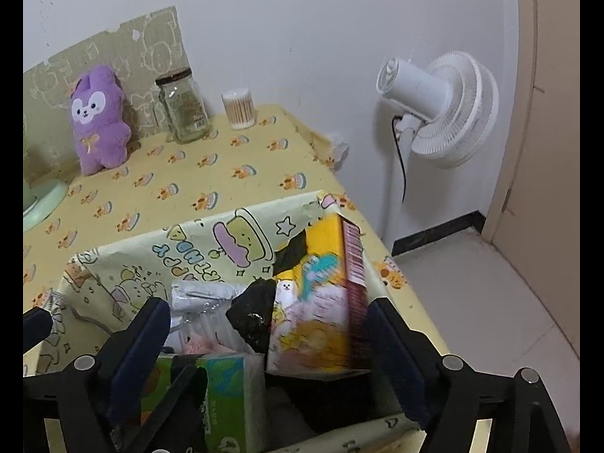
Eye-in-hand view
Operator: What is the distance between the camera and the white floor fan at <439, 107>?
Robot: 22.6 inches
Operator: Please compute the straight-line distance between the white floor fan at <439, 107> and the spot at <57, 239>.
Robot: 30.7 inches
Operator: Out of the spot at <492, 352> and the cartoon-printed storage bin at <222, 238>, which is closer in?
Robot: The cartoon-printed storage bin at <222, 238>
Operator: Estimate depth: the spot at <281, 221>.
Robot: 7.9 inches
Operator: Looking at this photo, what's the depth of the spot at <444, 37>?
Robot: 26.2 inches
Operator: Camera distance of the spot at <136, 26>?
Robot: 17.8 inches
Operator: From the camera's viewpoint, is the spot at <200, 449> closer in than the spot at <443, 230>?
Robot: Yes
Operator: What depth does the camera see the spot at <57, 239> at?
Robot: 14.1 inches
